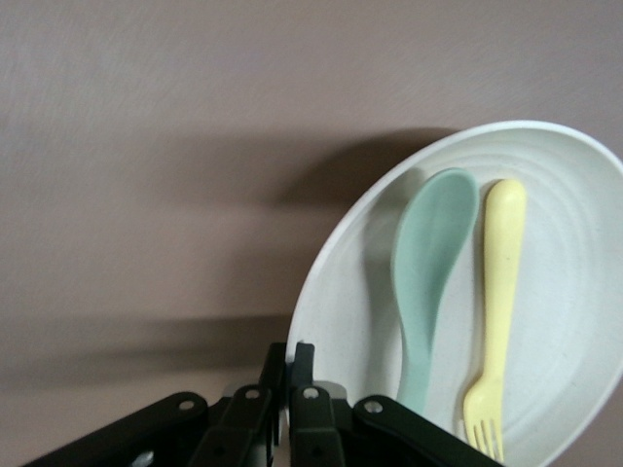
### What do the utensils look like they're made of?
Probably plastic

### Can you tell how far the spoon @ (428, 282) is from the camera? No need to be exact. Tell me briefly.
The camera is separated from the spoon @ (428, 282) by 164 mm.

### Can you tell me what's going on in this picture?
A black robot gripper is at the edge of a round white plate holding a mint-green spoon and a pale yellow fork, on a plain brownish surface.

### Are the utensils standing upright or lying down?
They are lying down.

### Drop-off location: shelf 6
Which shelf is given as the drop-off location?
Shelf 6

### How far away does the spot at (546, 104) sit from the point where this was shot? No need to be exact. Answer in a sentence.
The photo places the spot at (546, 104) at a depth of 181 mm.

